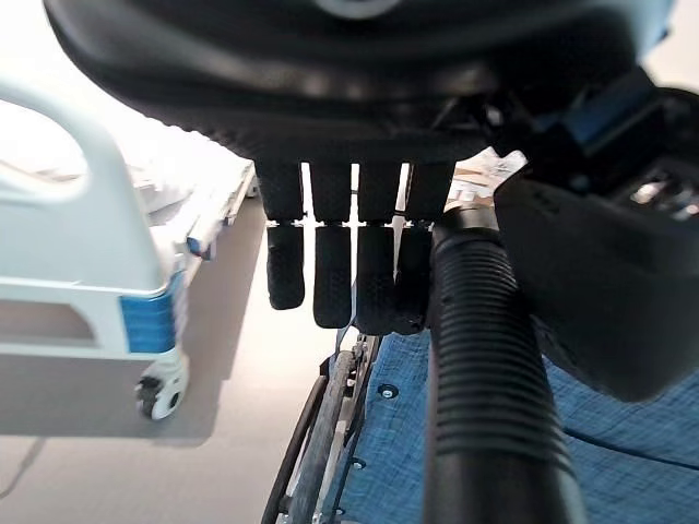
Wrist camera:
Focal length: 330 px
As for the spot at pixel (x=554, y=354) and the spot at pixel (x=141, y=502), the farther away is the spot at pixel (x=141, y=502).
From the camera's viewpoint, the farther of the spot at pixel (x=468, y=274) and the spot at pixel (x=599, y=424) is the spot at pixel (x=599, y=424).
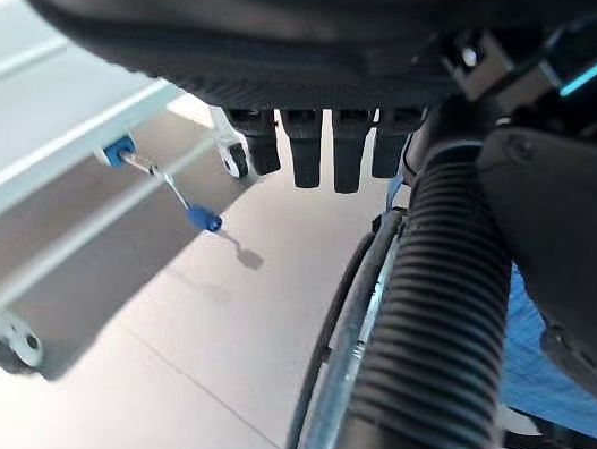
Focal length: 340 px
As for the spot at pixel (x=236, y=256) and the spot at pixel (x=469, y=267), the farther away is the spot at pixel (x=236, y=256).
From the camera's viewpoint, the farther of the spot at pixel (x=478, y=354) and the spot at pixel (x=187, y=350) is the spot at pixel (x=187, y=350).
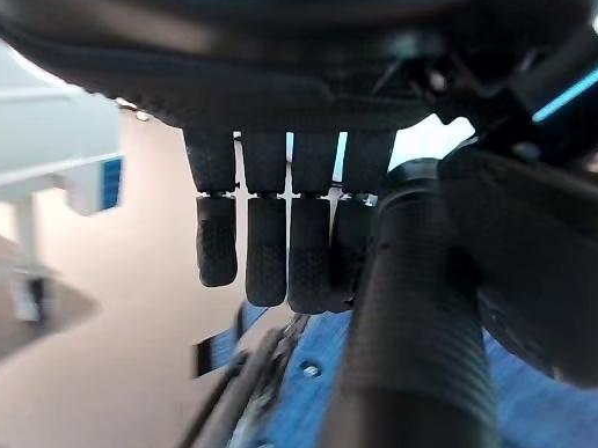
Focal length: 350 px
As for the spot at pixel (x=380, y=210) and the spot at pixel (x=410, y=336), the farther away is the spot at pixel (x=380, y=210).
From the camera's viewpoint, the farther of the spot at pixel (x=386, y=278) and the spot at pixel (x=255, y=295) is the spot at pixel (x=255, y=295).
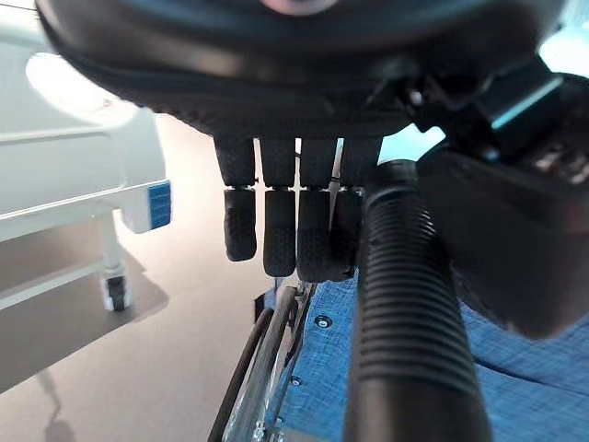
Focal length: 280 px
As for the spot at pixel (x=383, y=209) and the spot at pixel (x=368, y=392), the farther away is the spot at pixel (x=383, y=209).
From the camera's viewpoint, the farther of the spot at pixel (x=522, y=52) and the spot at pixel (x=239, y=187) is the spot at pixel (x=239, y=187).
